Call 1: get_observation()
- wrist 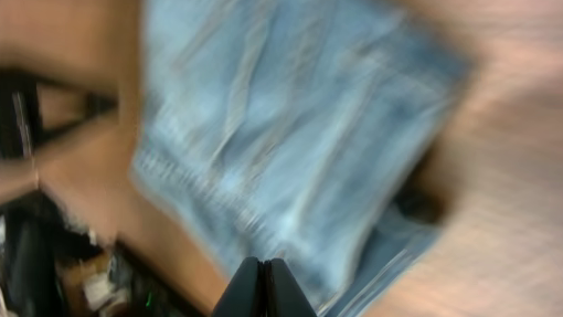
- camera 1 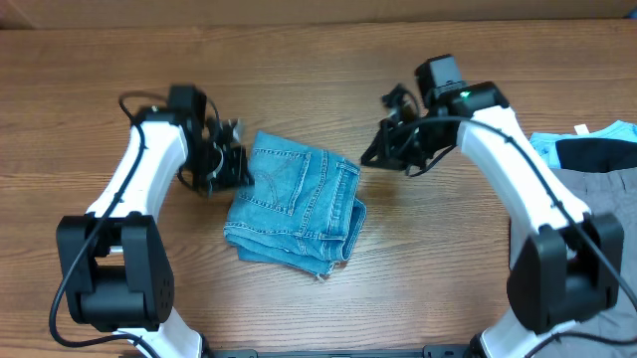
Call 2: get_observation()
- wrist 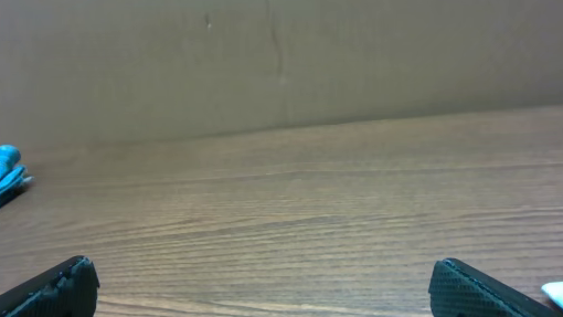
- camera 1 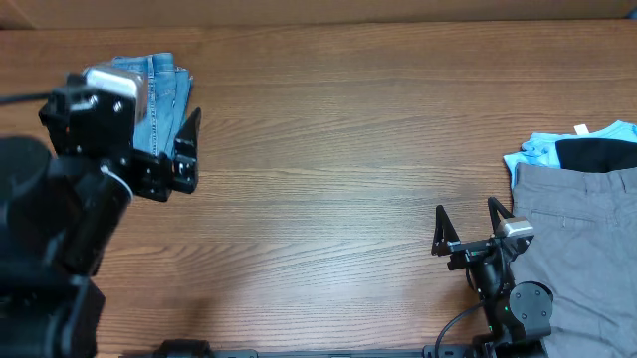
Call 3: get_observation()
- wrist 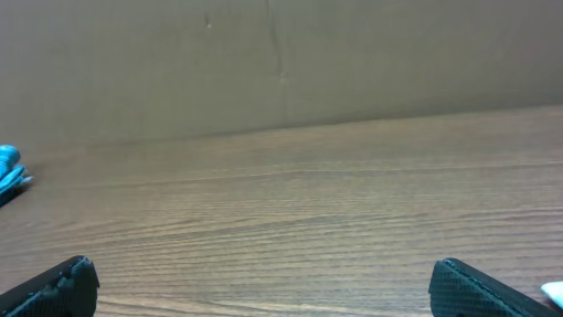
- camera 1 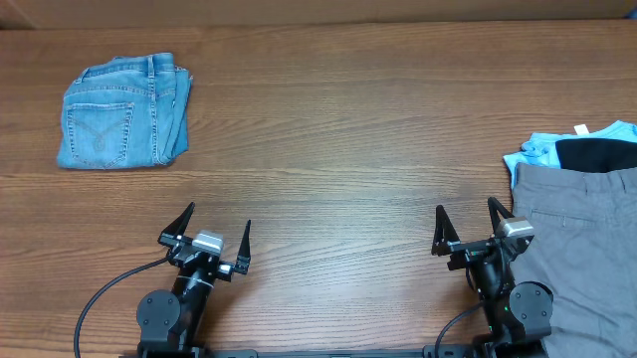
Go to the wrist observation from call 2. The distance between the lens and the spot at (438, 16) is 52.1 cm.
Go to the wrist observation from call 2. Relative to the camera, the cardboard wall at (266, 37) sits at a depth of 55.9 cm.
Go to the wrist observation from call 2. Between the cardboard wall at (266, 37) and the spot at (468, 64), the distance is 31.4 cm.
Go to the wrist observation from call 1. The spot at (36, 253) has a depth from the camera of 168.8 cm.
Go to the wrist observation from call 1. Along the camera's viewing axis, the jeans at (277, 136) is 25.3 cm out.
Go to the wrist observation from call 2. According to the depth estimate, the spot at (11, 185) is 56.2 cm from the camera.
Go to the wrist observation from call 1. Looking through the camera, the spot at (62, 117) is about 24.6 cm away.
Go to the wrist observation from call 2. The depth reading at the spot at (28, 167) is 68.2 cm.
